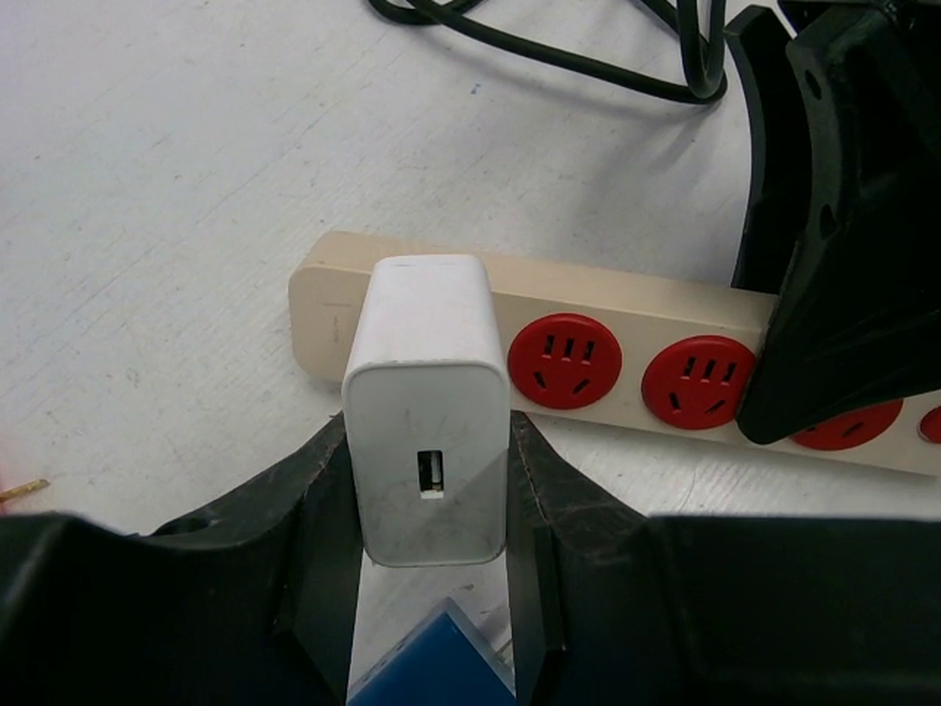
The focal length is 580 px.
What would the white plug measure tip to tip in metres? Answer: 0.072
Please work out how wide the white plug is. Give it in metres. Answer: 0.031
